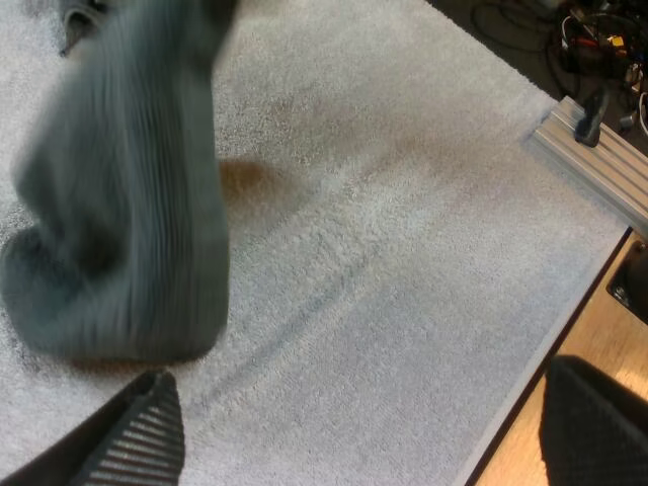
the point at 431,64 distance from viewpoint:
60.0 centimetres
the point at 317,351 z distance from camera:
41.4 centimetres
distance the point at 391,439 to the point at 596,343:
19.7 centimetres
